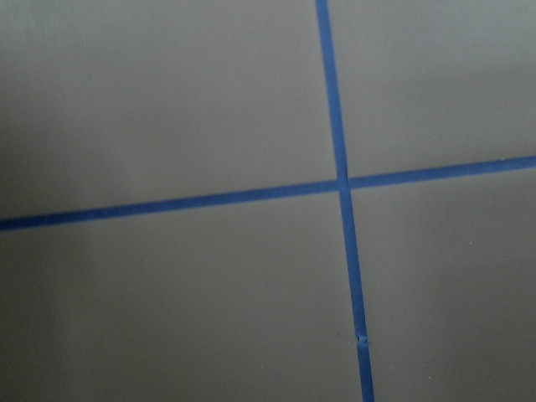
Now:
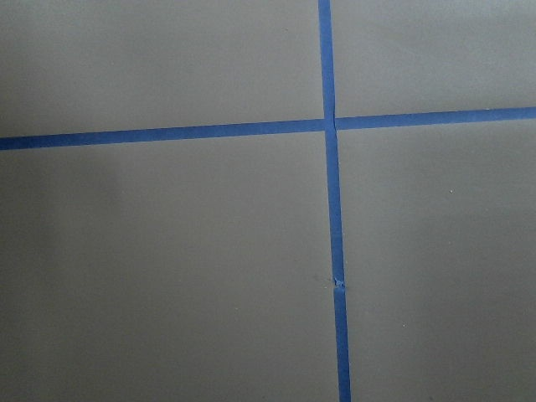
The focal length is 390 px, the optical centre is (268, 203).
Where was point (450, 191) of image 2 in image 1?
[469, 243]
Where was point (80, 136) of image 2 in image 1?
[105, 210]
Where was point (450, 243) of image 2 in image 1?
[471, 295]
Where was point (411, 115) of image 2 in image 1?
[424, 171]
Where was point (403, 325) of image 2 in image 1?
[428, 378]
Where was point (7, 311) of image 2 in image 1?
[46, 377]
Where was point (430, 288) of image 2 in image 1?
[453, 341]
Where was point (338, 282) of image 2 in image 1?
[361, 338]
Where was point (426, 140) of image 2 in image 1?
[441, 194]
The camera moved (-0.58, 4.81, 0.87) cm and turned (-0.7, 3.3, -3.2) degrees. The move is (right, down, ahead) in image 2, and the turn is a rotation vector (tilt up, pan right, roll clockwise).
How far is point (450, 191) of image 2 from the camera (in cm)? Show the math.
Same point in image 1: (469, 243)
Lens distortion: small
With the camera's turn undone = (469, 243) rotated by (0.7, -3.3, 3.2) degrees = (439, 247)
Shift in y = 247 − 191 = 56 px
Pixels from centre = 247 − 203 = 44 px
Depth = (focal length × move down − pixels from centre × move ahead) ÷ shift = (390 × 4.81 − 44 × 0.87) ÷ 56 = (1875.9 − 38.28) ÷ 56 = 1837.62 ÷ 56 = 32.8 cm
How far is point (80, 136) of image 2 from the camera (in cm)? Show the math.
Same point in image 1: (105, 210)
Lens distortion: small
With the camera's turn undone = (105, 210) rotated by (0.7, -3.3, 3.2) degrees = (78, 195)
Shift in y = 195 − 136 = 59 px
Pixels from centre = 195 − 203 = -8 px
Depth = (focal length × move down − pixels from centre × move ahead) ÷ shift = (390 × 4.81 − (-8) × 0.87) ÷ 59 = (1875.9 − (-6.96)) ÷ 59 = 1882.86 ÷ 59 = 31.9 cm
